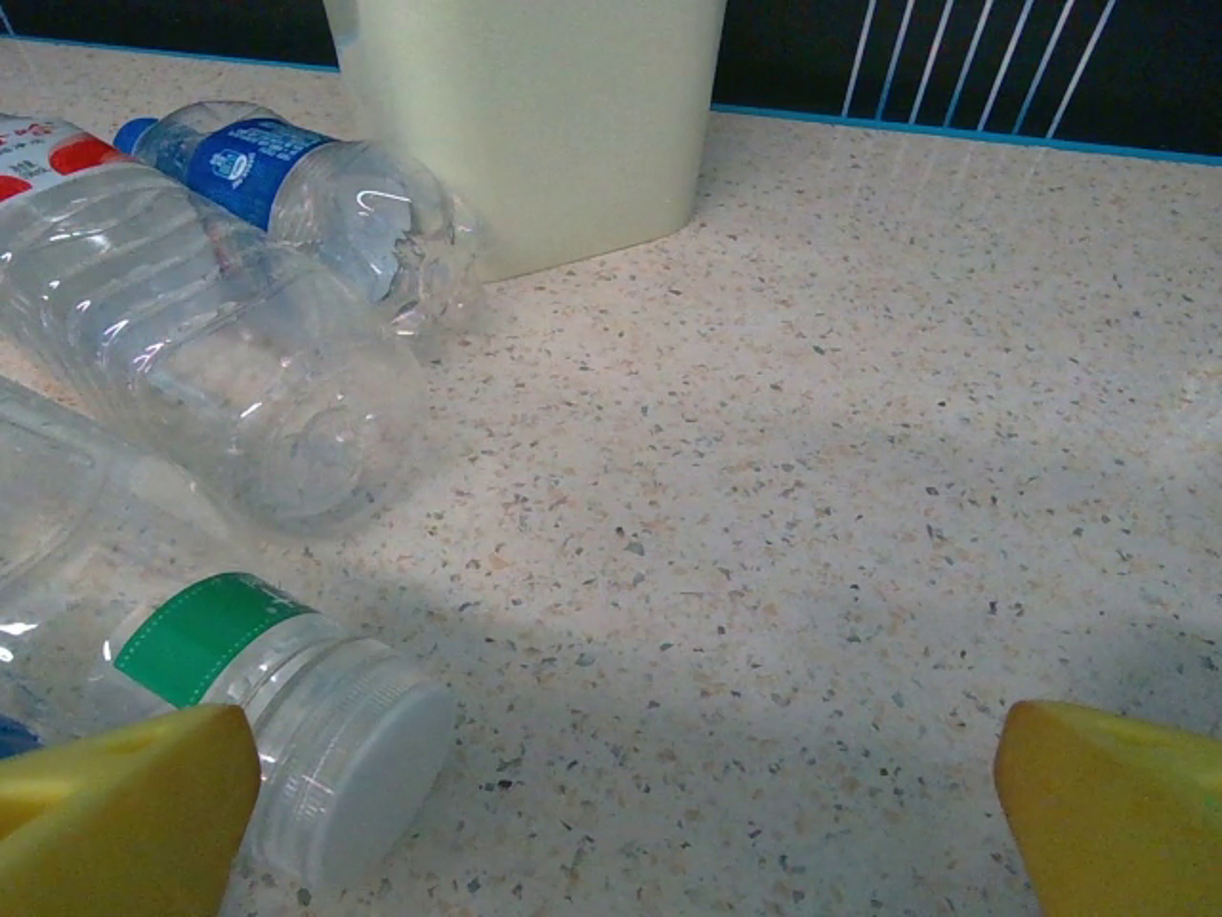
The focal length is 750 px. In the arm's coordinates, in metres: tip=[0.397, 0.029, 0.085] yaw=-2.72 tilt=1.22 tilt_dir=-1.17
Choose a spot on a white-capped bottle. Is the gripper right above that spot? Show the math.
White-capped bottle: at (285, 717)
Going straight down, the gripper lands at: (605, 897)
Error right in the picture ≈ -0.054 m
Error up in the picture ≈ 0.016 m
Picture right, in the arm's axes = (cos(yaw), sin(yaw)) = (cos(-2.72), sin(-2.72)) = (-0.912, -0.409)
Picture up, in the arm's axes = (-sin(yaw), cos(yaw)) = (0.409, -0.912)
Move = error right × picture right + error up × picture up = -0.054 × (-0.912, -0.409) + 0.016 × (0.409, -0.912) = (0.056, 0.007) m
New position = tip + move = (0.397, 0.029) + (0.056, 0.007) = (0.453, 0.036) m
Distance to move = √(0.056² + 0.007²) = 0.056 m
Lined up (within 0.02 m)? 0.056 ≥ 0.02, so no
